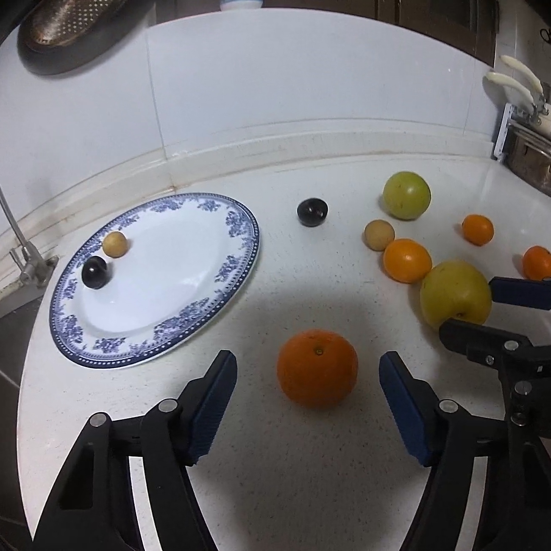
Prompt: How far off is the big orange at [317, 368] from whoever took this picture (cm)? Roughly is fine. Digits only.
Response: 11

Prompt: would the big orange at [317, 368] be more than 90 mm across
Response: no

